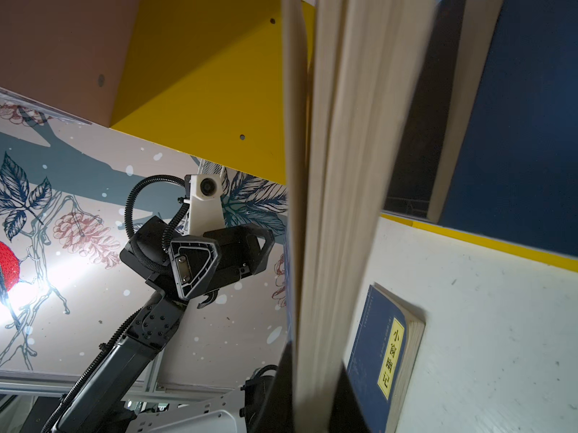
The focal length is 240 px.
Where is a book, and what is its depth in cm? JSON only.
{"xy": [390, 328], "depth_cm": 34.8}
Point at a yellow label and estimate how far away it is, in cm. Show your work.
Position in the image: (390, 359)
Opposite edges: (382, 392), (399, 322)
Apparent size = √((399 − 382)² + (392 − 322)²) = 72 px
Actual size ≈ 9.3 cm
Distance from the camera = focal length × actual size / apparent size = 240 × 9.3 / 72 = 31.0 cm
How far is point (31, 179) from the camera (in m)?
0.584
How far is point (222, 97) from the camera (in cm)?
27.3
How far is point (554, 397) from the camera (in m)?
0.182
